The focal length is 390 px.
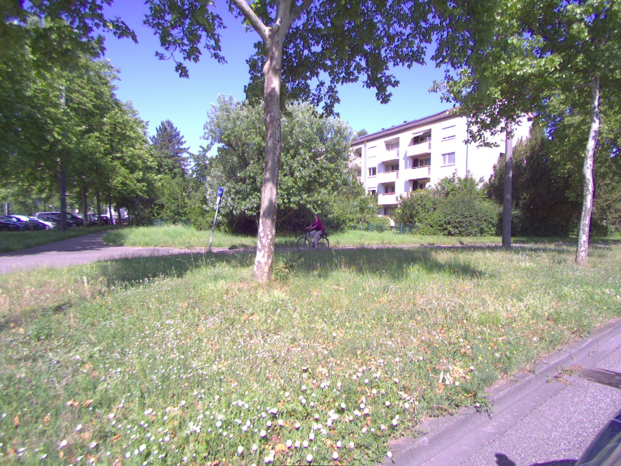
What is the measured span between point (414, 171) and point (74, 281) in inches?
1638

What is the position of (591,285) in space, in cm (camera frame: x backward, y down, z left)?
(-807, 106, -592)

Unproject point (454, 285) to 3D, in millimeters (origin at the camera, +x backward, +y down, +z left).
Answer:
(-7929, 1034, -2966)

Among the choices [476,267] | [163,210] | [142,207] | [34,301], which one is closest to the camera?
[34,301]

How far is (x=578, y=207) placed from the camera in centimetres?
3427

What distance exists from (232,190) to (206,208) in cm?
865

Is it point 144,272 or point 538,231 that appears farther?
point 538,231

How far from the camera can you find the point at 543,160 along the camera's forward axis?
127 ft

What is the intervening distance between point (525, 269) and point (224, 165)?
17.7 metres

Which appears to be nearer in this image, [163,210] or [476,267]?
[476,267]

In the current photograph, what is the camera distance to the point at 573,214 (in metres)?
36.0

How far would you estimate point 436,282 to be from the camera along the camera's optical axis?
25.4ft

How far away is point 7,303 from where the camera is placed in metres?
6.07

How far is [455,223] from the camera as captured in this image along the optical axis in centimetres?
3073

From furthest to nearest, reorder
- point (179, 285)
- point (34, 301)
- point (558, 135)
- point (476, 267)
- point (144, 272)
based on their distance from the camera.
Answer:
point (558, 135) > point (476, 267) > point (144, 272) > point (179, 285) > point (34, 301)

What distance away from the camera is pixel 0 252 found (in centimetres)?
1602

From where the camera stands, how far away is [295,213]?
3145cm

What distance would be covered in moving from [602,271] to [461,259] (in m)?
3.74

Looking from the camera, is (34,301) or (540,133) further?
(540,133)

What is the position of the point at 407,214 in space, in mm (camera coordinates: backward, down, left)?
(-29560, -1346, -7447)

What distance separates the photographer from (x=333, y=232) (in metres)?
28.7

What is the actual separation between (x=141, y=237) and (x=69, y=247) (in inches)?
130

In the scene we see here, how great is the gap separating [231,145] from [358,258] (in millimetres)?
12420
